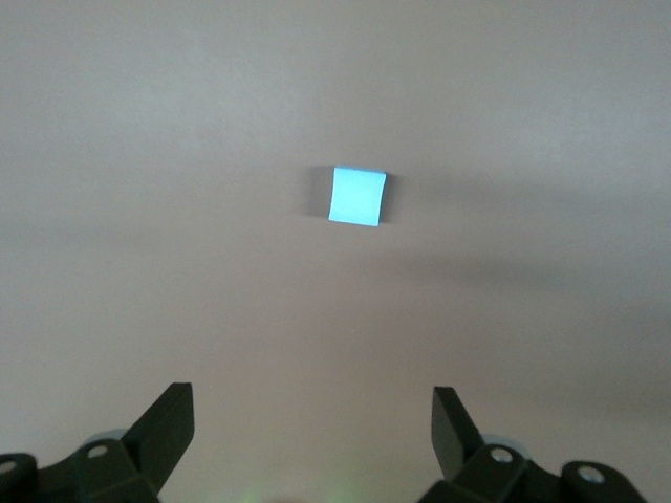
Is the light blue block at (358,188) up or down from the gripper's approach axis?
up

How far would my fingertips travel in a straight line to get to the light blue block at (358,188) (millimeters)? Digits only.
335

